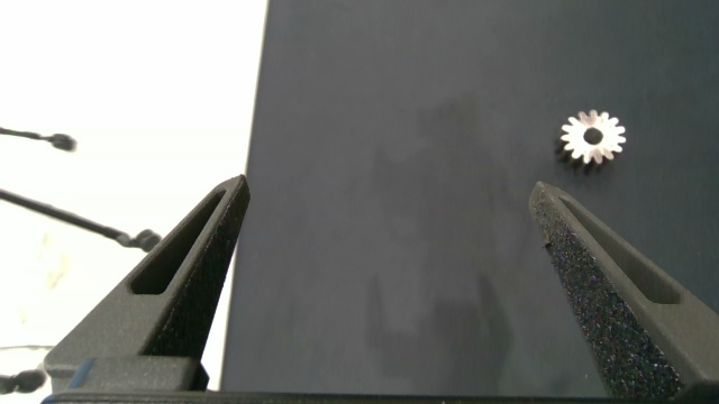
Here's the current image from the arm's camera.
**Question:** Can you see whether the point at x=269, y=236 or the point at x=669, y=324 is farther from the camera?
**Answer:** the point at x=269, y=236

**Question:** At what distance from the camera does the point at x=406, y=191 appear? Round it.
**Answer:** roughly 38 cm

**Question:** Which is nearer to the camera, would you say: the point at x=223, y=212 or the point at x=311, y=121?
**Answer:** the point at x=223, y=212

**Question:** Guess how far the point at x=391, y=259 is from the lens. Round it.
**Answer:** roughly 37 cm

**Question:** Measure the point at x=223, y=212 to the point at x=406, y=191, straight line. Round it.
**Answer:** roughly 30 cm

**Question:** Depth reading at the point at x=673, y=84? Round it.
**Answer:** roughly 34 cm

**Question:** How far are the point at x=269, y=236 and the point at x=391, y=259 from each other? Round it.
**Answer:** roughly 14 cm

